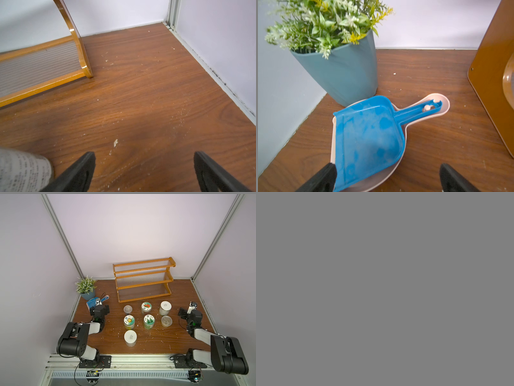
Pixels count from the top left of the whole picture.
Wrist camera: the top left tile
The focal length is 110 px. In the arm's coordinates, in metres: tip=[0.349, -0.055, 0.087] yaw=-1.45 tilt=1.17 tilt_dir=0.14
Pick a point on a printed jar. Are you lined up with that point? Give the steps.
Printed jar: at (14, 169)
Where the gripper would land if lowered straight down: (141, 171)
Gap right in the image ≈ -0.119 m
Gap up in the image ≈ -0.007 m
Image right, in the arm's axes = (cos(yaw), sin(yaw)) = (cos(-1.45), sin(-1.45)) = (0.121, -0.993)
Image up, in the arm's axes = (-sin(yaw), cos(yaw)) = (0.993, 0.121)
Move = gap right × image right + gap up × image up = -0.119 × (0.121, -0.993) + (-0.007) × (0.993, 0.121) = (-0.021, 0.117) m
Target = tip + move = (0.349, -0.055) + (-0.021, 0.117) = (0.328, 0.062) m
Distance to move = √((-0.021)² + 0.117²) = 0.119 m
Lined up (within 0.02 m)? 0.119 ≥ 0.02, so no
